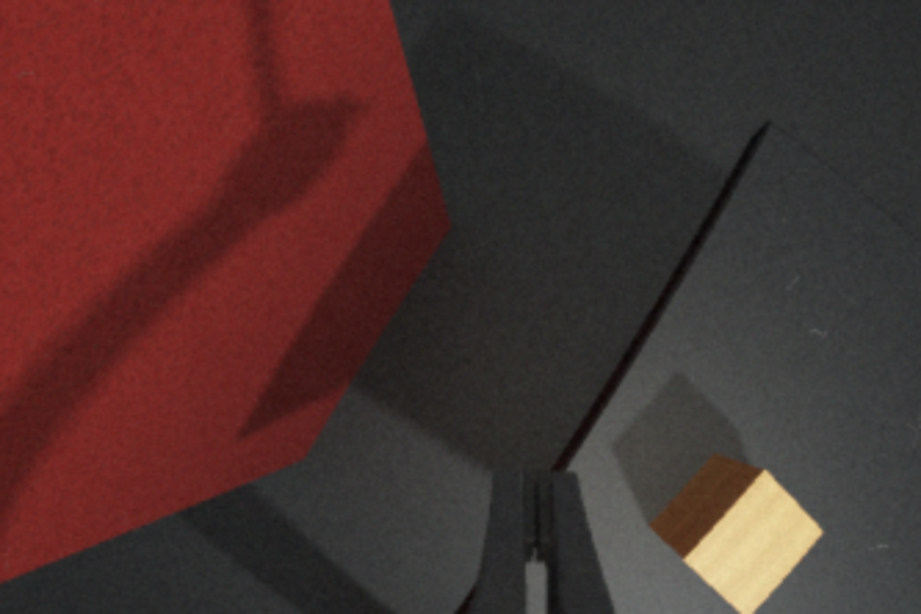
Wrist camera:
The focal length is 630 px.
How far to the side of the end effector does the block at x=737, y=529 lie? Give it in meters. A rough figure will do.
0.09 meters right
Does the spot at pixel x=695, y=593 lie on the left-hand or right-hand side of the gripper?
right
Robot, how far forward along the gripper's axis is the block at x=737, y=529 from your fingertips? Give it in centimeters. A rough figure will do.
4 centimeters
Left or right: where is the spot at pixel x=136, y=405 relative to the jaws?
left
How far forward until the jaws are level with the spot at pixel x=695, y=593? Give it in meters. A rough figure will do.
0.04 meters
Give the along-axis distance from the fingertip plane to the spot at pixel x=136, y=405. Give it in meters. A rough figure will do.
0.21 meters
